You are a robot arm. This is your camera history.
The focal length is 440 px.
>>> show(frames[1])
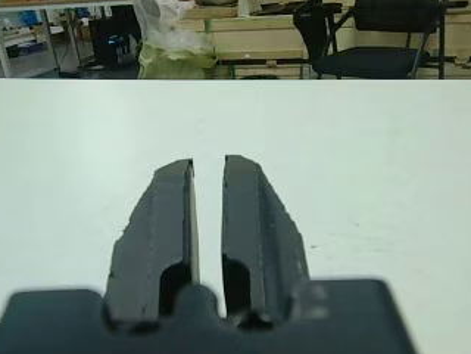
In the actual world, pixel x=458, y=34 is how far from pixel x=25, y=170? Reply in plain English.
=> The distance separating pixel x=458, y=34 and pixel x=25, y=170 is roughly 2.55 meters.
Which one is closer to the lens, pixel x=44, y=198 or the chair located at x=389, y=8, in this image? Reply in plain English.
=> Between pixel x=44, y=198 and the chair located at x=389, y=8, the lens is nearest to pixel x=44, y=198.
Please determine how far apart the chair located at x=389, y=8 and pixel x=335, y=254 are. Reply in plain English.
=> Measured in 3D, the distance from the chair located at x=389, y=8 to pixel x=335, y=254 is 2.22 meters.
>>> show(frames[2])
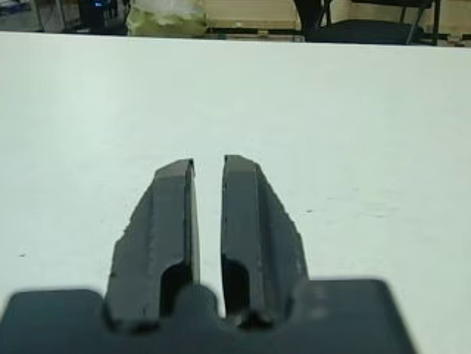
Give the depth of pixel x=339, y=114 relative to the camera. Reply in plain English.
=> The depth at pixel x=339, y=114 is 0.38 meters.
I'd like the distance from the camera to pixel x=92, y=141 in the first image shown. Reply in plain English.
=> Pixel x=92, y=141 in the first image shown appears at a camera distance of 0.47 meters.
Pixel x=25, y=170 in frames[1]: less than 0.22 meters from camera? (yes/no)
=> no
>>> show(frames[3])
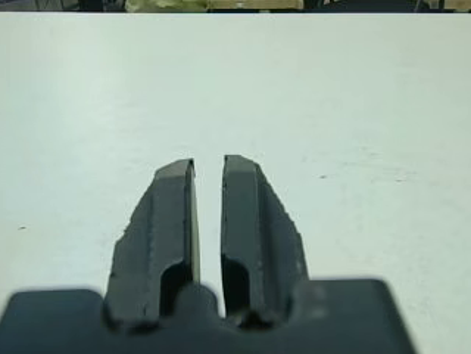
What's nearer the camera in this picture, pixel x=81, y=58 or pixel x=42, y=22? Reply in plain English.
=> Looking at pixel x=81, y=58 and pixel x=42, y=22, what sits nearer the lens is pixel x=81, y=58.
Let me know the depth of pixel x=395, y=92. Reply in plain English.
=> From the viewpoint of this photo, pixel x=395, y=92 is 0.34 meters away.
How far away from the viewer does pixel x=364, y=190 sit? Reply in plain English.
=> Pixel x=364, y=190 is at a depth of 0.23 meters.
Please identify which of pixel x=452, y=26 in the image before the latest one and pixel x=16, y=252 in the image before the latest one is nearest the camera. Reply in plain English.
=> Of pixel x=452, y=26 in the image before the latest one and pixel x=16, y=252 in the image before the latest one, the one in front from the camera's view is pixel x=16, y=252 in the image before the latest one.
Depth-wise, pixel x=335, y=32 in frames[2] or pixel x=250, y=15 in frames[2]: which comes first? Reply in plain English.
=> Measured from the camera, the closer of pixel x=335, y=32 in frames[2] and pixel x=250, y=15 in frames[2] is pixel x=335, y=32 in frames[2].
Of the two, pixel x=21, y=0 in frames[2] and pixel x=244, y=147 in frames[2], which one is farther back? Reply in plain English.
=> In terms of distance to the camera, between pixel x=21, y=0 in frames[2] and pixel x=244, y=147 in frames[2] the larger belongs to pixel x=21, y=0 in frames[2].
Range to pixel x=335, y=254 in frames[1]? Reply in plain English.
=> The camera sees pixel x=335, y=254 in frames[1] at a depth of 0.27 meters.
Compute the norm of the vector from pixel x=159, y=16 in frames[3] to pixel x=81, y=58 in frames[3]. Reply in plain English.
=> Pixel x=159, y=16 in frames[3] and pixel x=81, y=58 in frames[3] sit about 0.19 meters from each other.
